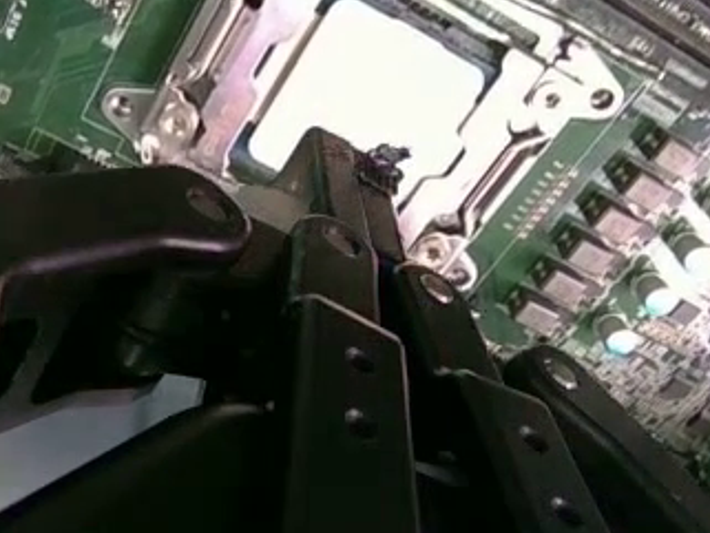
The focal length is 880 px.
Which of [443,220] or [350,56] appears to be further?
[443,220]

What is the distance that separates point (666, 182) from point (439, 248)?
56 millimetres

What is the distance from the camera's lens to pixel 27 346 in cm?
9.0

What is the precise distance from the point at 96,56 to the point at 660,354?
16.7cm

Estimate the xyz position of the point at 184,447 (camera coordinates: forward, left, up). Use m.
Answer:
(0.080, 0.016, -0.017)

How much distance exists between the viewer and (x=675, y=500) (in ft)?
0.344

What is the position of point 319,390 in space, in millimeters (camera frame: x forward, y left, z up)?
(85, 4, -12)

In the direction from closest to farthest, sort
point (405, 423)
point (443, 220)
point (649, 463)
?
point (405, 423) → point (649, 463) → point (443, 220)

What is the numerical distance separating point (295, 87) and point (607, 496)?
11.3 cm

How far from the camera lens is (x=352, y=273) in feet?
0.376

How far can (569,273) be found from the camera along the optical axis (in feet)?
0.732

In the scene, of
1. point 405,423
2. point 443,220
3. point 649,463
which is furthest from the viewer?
point 443,220

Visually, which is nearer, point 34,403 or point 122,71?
point 34,403

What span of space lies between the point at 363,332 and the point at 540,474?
24 millimetres

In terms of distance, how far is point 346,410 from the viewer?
85 millimetres

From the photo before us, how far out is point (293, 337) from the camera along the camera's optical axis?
9.4cm

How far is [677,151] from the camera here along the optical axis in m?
0.206

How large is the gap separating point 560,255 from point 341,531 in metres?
0.162

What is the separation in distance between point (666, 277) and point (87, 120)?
14.9 centimetres

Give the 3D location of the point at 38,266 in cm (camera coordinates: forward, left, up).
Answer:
(8.4, 3.1, 0.0)

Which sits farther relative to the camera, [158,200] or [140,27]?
[140,27]

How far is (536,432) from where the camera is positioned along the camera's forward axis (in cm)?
9.8

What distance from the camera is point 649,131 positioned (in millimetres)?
210
